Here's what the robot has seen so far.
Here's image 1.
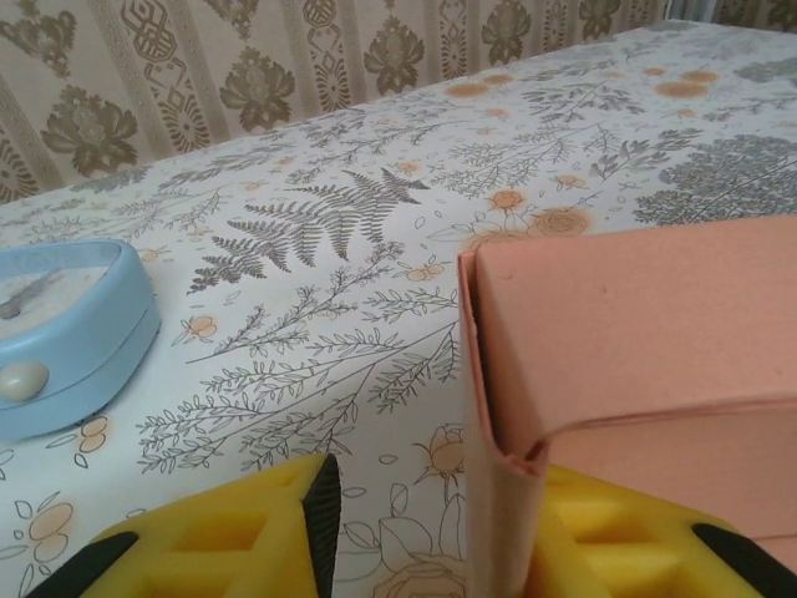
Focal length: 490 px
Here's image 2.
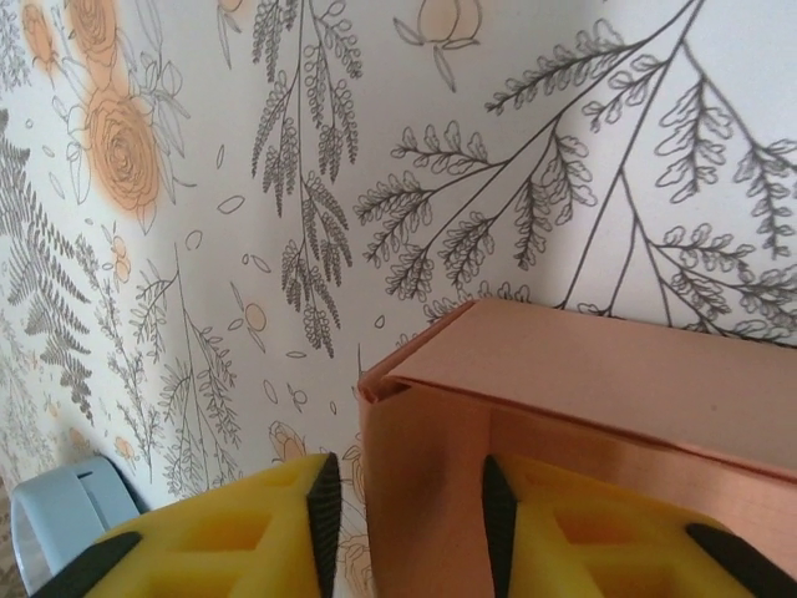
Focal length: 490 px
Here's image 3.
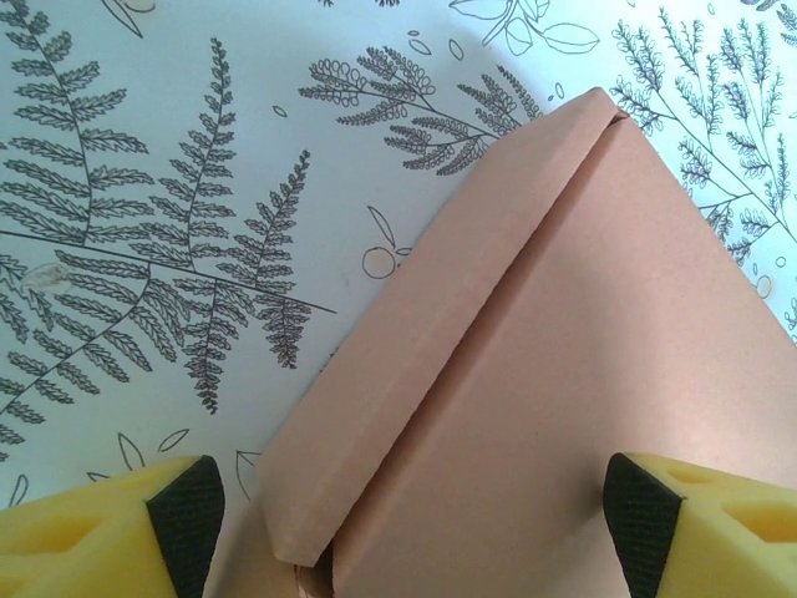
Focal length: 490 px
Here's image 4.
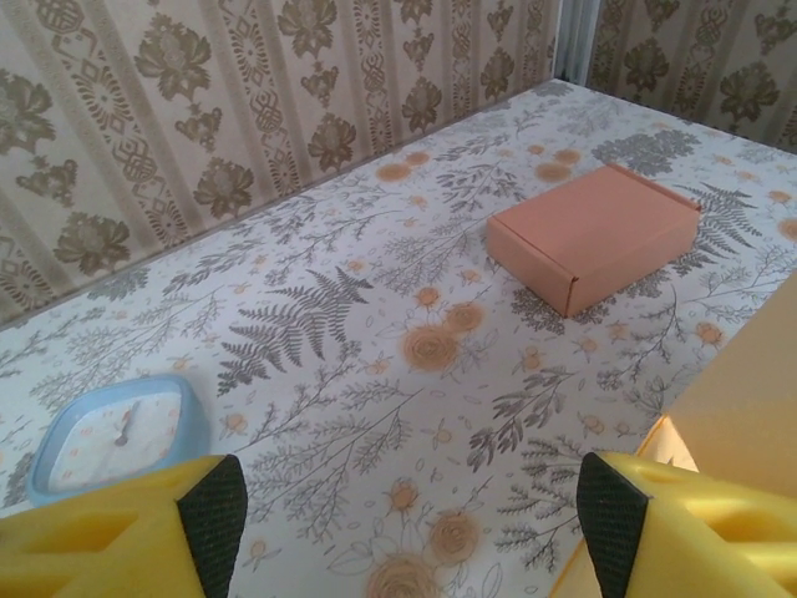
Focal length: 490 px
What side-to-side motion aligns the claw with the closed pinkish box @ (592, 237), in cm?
Right 15.2 cm.
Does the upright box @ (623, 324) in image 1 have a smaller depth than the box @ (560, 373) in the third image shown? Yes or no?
Yes.
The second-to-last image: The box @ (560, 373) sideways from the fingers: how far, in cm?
Right 2.8 cm.
